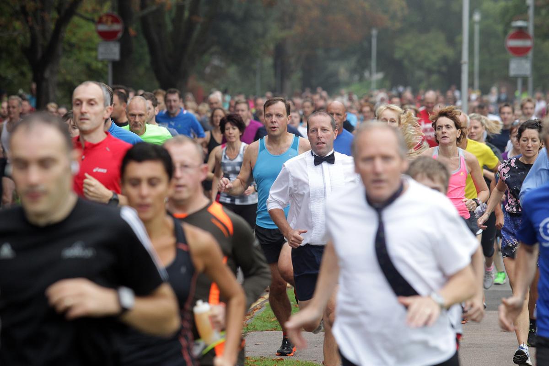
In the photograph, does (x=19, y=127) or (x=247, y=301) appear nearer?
(x=19, y=127)

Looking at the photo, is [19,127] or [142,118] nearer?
[19,127]

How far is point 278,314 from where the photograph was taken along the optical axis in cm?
870

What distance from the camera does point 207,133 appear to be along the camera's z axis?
54.6 feet

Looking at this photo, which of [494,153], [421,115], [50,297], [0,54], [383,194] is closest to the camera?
[50,297]

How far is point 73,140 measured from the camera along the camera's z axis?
6668 mm

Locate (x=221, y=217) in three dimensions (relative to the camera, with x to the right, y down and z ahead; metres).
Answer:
(-0.28, 0.18, 4.95)

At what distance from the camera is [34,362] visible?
3219 mm

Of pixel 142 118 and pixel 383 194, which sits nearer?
pixel 383 194

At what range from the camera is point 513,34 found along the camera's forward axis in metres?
23.3

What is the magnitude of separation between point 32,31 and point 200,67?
31213 millimetres

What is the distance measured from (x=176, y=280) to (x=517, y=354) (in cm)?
475

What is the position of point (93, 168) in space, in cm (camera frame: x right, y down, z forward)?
(-116, -10, 605)

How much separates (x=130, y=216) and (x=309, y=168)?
4.60 m

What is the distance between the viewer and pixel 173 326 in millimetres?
3465

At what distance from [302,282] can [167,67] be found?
64.4 feet

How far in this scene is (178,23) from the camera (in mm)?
26938

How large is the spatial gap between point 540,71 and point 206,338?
76.4 metres

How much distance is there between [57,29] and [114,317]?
17155 mm

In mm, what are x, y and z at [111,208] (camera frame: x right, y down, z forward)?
(-585, 91, 3383)

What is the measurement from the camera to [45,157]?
3.19 m

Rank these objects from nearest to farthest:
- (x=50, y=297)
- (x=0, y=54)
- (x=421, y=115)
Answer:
(x=50, y=297) < (x=421, y=115) < (x=0, y=54)

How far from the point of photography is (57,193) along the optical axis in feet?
10.4
